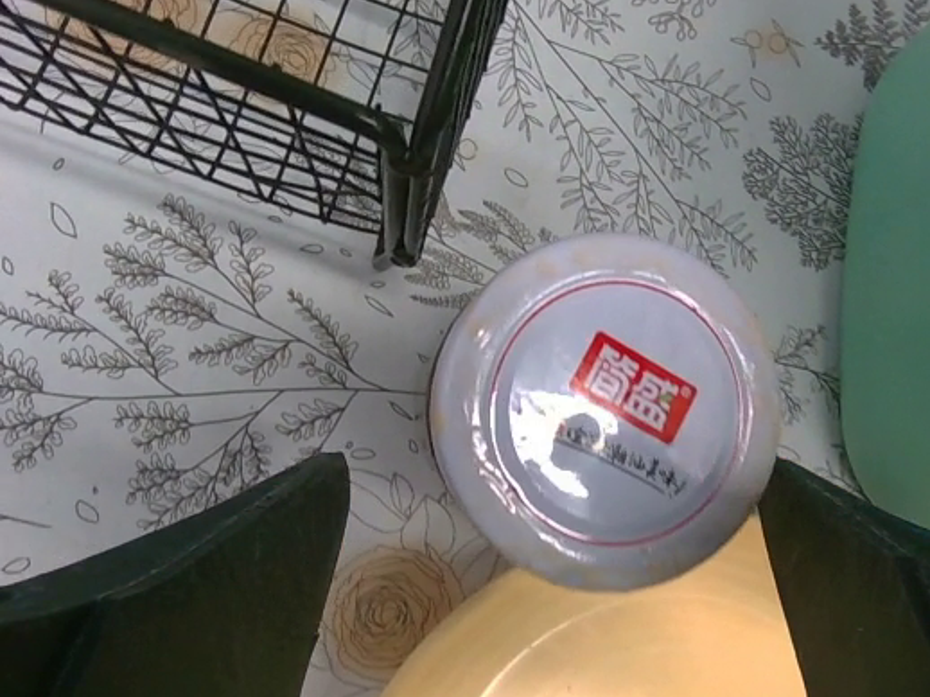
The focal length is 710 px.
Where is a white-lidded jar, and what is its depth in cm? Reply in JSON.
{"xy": [607, 421], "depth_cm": 11.6}
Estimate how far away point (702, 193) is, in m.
0.226
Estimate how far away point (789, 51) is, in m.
0.234
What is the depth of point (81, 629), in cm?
6.8
